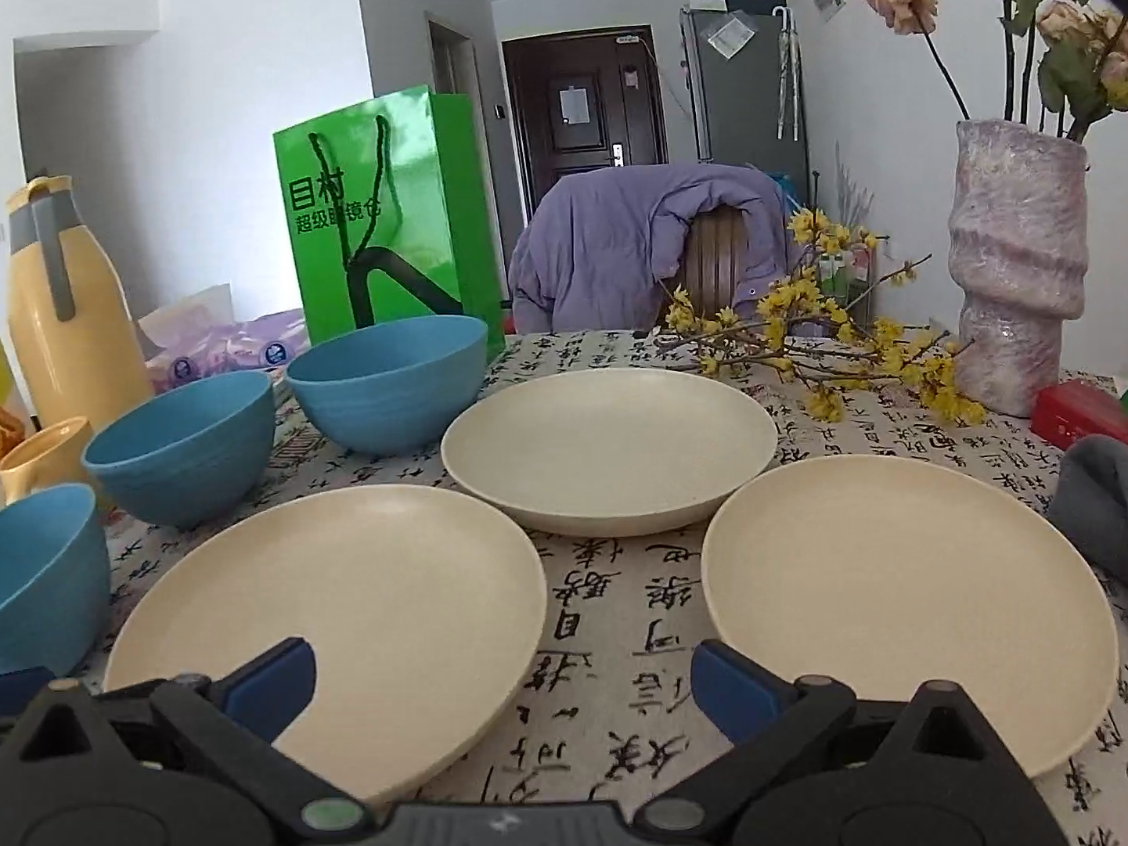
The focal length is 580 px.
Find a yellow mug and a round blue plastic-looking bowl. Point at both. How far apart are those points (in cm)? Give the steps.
Yellow mug: pixel (50, 459), depth ≈ 32.9 cm
Round blue plastic-looking bowl: pixel (385, 388), depth ≈ 32.8 cm
Gap across the image ≈ 26.6 cm
Depth gap = 32.9 - 32.8 = 0.1 cm
Distance = √(gap across the image² + depth gap²) = √(26.6² + 0.1²) = 26.6 cm
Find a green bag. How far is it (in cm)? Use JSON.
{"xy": [385, 200], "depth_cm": 43.7}
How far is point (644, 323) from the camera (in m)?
1.021
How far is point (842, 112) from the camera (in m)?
1.507
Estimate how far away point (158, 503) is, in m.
0.307
